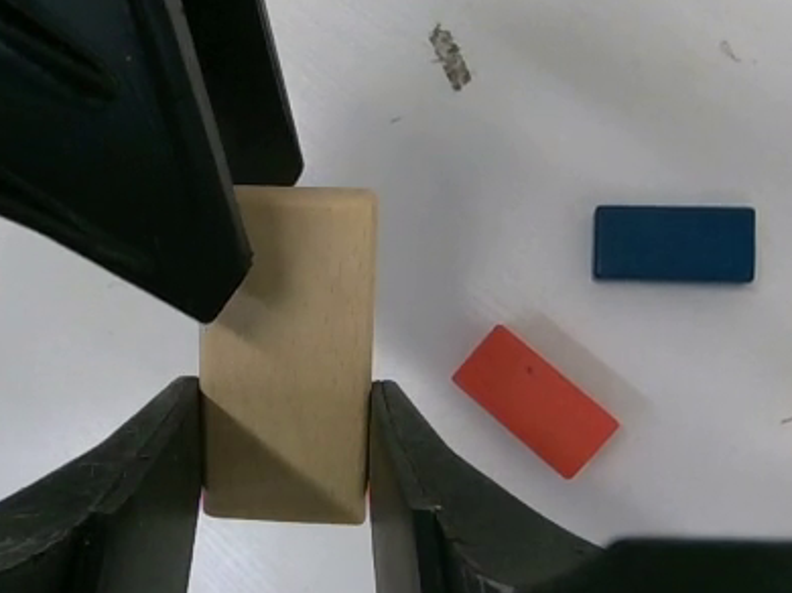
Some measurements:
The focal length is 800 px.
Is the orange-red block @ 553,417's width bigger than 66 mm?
No.
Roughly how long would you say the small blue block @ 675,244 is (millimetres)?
59
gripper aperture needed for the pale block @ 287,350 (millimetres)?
28
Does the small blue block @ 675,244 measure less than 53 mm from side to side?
Yes.
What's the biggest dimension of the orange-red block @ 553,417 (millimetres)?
59
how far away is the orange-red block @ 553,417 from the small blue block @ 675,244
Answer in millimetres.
85
